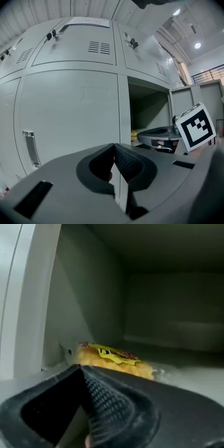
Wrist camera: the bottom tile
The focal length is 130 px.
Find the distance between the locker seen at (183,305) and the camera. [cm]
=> Somewhere near 38.8 cm.
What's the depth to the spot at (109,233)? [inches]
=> 8.0 in, roughly.
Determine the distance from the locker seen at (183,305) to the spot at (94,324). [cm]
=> About 28.5 cm.
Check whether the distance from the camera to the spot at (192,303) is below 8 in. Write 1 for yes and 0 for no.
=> 0
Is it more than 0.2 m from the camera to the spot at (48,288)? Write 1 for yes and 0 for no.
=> 0
